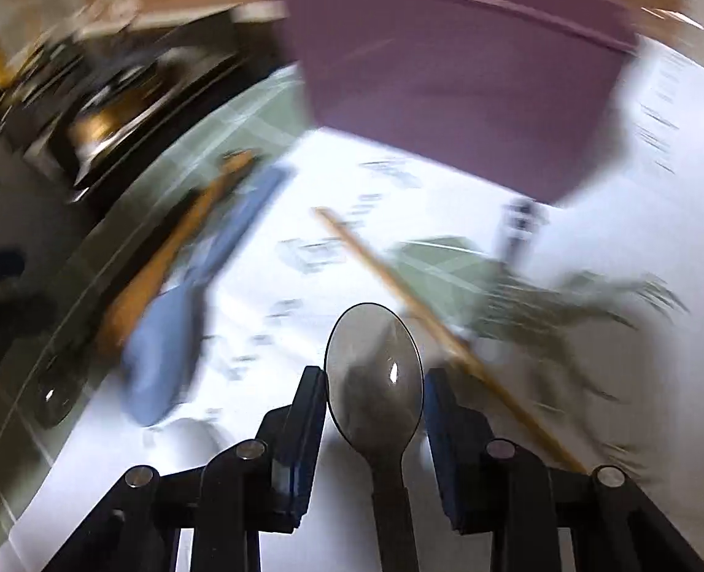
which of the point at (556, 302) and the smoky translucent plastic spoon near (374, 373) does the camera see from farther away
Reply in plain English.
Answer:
Between the point at (556, 302) and the smoky translucent plastic spoon near (374, 373), the more distant from the lens is the point at (556, 302).
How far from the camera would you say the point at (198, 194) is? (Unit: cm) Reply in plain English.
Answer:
The distance between the lens and the point at (198, 194) is 20.7 cm.
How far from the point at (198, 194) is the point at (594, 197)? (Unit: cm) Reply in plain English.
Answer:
The point at (198, 194) lies at a distance from the point at (594, 197) of about 23.6 cm.
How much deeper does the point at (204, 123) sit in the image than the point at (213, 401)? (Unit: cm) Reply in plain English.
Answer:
The camera's distance to the point at (204, 123) is greater than its distance to the point at (213, 401) by 8.7 cm.
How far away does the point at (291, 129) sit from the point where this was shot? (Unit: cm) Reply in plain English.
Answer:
In this image, the depth of the point at (291, 129) is roughly 23.2 cm.
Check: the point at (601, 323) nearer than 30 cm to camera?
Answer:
yes
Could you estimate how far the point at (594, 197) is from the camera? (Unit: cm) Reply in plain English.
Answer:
From where the picture was taken, the point at (594, 197) is about 18.7 cm away.
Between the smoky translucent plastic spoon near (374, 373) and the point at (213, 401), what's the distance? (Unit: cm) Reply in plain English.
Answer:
The vector from the smoky translucent plastic spoon near (374, 373) to the point at (213, 401) has a length of 7.4 cm.
